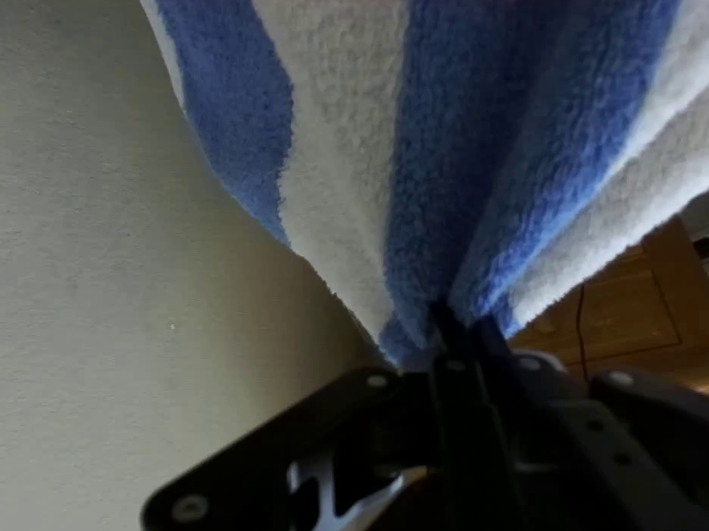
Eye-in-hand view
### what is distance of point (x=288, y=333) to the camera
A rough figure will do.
120 centimetres.

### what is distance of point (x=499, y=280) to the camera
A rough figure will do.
15 centimetres.

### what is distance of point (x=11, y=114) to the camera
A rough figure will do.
61 centimetres.

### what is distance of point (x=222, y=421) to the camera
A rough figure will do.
90 centimetres.

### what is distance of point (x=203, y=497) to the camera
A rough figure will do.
9 centimetres.

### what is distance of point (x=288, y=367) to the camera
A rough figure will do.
117 centimetres.

